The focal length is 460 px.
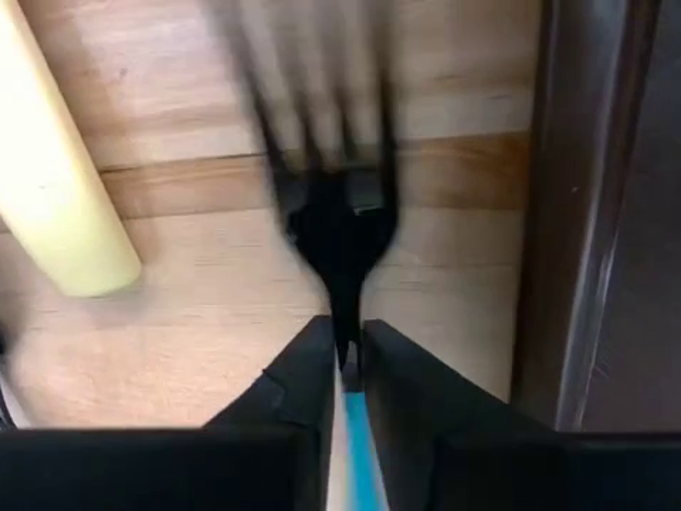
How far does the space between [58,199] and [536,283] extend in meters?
0.089

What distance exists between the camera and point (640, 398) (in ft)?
0.311

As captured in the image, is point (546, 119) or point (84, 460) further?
point (546, 119)

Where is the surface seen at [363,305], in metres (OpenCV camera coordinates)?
(0.005, 0.010, 0.092)

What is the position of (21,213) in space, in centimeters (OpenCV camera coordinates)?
(-5.9, -0.8, 8.1)

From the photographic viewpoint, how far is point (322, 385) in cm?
7.1

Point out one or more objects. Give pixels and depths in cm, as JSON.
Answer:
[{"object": "blue-handled black fork", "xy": [341, 233], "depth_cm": 8.5}]

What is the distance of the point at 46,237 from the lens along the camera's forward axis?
0.276 feet

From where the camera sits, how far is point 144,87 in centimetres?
7.7

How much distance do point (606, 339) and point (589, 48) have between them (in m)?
0.053

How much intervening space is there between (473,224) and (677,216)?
0.104ft

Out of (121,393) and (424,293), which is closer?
(424,293)

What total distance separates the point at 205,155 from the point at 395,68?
0.117 ft

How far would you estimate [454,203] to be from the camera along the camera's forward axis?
81mm

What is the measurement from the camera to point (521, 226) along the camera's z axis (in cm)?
8.2

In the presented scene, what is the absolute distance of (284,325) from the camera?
0.097 m

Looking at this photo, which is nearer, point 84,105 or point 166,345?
point 84,105

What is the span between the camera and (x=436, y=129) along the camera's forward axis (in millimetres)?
76
